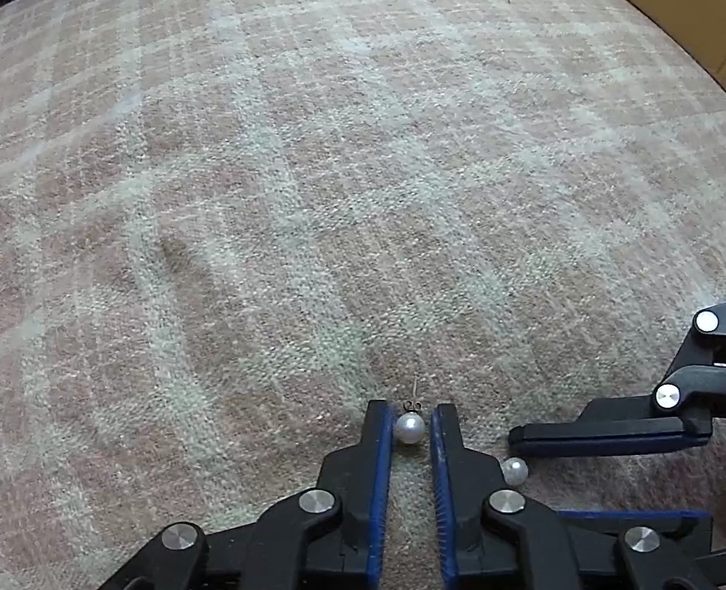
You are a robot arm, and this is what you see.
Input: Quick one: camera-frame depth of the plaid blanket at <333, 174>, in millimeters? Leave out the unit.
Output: 145
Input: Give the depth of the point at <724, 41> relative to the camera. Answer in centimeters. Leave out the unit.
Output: 17.4
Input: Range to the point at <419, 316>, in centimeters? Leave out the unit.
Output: 12.9
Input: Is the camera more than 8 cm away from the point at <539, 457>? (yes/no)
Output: yes
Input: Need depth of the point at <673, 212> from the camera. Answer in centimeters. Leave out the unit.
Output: 15.3
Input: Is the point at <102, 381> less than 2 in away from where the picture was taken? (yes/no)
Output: no
